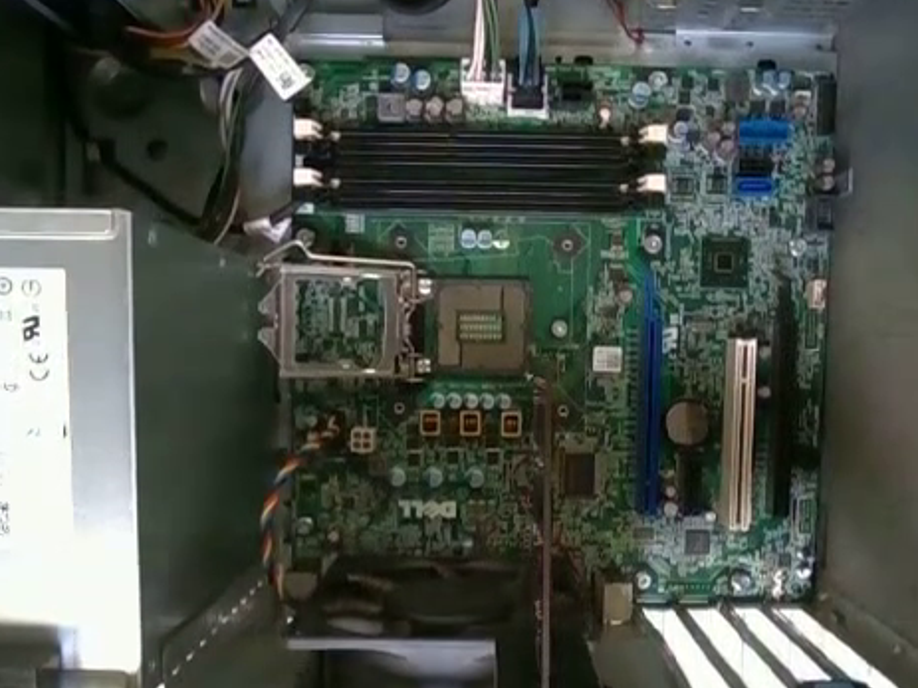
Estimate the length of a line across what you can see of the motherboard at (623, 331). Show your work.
Actual size ≈ 24.5 cm
Edges: (273, 324), (822, 336)
Size in the image = √((822 − 273)² + (336 − 324)²) = 549 px
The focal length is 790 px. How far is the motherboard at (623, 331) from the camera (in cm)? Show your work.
Depth = focal length × actual size ÷ size in the image = 790 × 24.5 ÷ 549 = 35.3 cm
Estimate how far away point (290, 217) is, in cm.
34.6
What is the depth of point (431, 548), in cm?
36.5
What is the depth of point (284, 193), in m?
0.360
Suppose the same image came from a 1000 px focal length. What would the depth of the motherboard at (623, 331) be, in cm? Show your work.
Depth = focal length × actual size ÷ size in the image = 1000 × 24.5 ÷ 549 = 44.6 cm
